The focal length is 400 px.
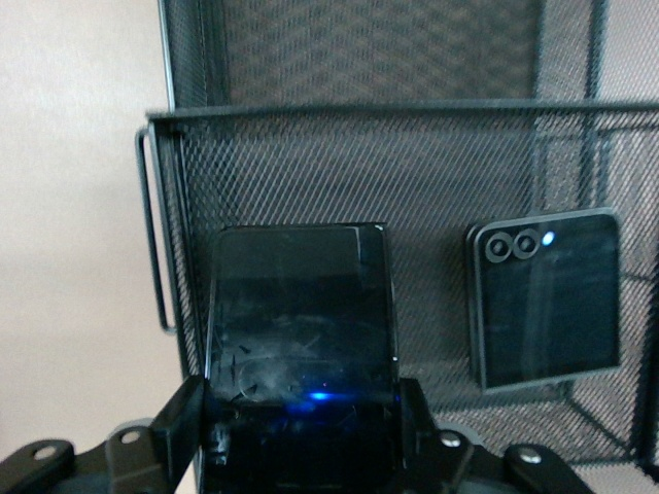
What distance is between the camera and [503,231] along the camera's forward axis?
17.9cm

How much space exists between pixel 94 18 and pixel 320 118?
0.23m

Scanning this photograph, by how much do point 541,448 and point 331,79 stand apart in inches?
10.40

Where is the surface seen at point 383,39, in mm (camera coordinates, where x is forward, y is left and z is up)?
(291, -38, 154)

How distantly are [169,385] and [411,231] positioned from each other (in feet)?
0.75

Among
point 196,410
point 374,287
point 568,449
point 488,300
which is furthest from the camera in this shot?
point 568,449

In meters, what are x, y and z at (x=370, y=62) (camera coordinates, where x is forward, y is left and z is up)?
(0.293, -0.028, 0.138)

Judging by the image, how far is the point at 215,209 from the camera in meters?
0.18

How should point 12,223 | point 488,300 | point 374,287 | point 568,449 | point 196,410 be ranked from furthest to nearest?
point 12,223, point 568,449, point 488,300, point 374,287, point 196,410

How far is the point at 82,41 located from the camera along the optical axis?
271 mm

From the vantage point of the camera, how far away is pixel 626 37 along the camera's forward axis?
31.1cm

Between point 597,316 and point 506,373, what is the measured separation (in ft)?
0.17

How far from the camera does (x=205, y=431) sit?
0.472 ft

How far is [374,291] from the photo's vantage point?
161mm

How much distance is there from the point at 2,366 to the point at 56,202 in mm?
135

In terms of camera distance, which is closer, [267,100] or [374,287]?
[374,287]

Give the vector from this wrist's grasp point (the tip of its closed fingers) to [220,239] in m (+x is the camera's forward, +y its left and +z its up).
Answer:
(0.007, 0.037, 0.064)

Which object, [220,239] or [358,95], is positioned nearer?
[220,239]

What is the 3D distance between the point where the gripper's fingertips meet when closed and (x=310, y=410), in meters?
0.02

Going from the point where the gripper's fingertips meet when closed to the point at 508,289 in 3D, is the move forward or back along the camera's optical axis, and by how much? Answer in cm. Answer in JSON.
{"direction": "forward", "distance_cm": 2.1}

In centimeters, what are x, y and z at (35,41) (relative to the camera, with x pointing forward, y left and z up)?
(26.8, 20.1, 14.0)

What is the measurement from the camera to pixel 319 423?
145 millimetres

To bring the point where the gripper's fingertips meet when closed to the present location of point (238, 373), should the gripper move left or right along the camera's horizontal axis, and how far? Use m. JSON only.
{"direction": "left", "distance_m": 0.025}

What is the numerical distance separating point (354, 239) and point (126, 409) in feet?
0.87

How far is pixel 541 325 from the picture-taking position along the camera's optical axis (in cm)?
18.9

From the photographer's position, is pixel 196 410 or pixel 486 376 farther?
pixel 486 376

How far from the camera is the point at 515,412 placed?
0.29 metres
